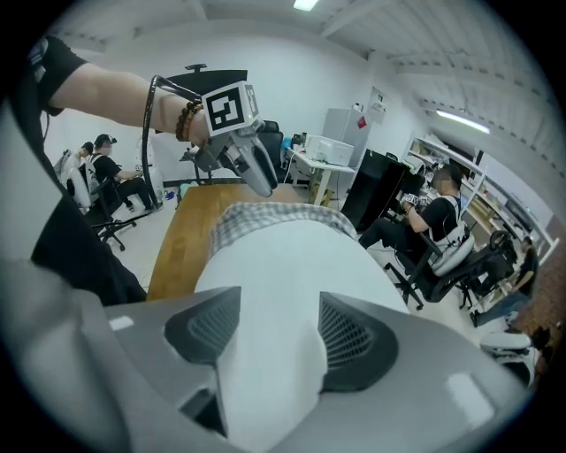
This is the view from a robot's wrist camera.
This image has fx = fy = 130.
**Question:** From this vantage point, how far off is the spot at (308, 98)?
**Answer:** 1.54 m

**Question:** What's the camera-distance offset of the spot at (165, 148) beyond the spot at (261, 192)?
**Answer:** 1.29 m

**Question:** What's the camera depth reading for the spot at (342, 111)?
**Answer:** 1.44 m

**Question:** What's the depth to the spot at (257, 180)?
**Answer:** 0.22 m

**Question:** In terms of depth, which comes first from the camera: the spot at (338, 150) or the spot at (199, 272)?
**Answer:** The spot at (199, 272)

